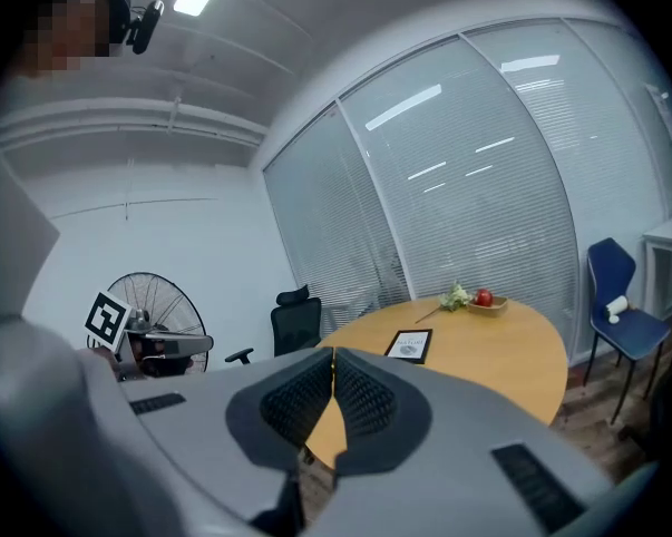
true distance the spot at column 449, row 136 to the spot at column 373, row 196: 23.6 inches
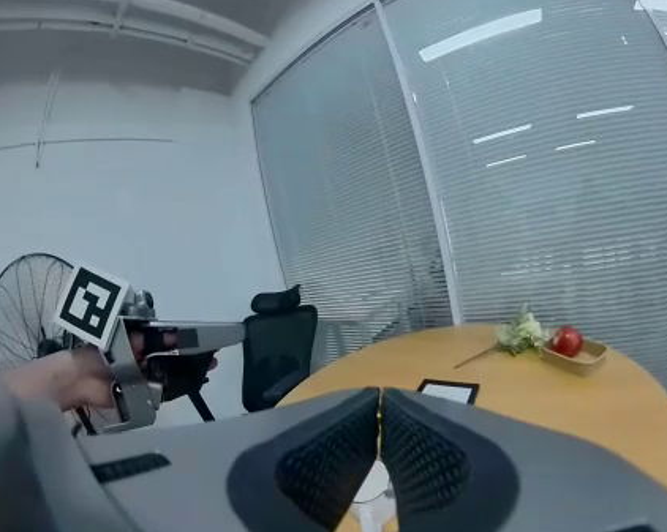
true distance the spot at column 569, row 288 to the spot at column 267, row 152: 70.2 inches
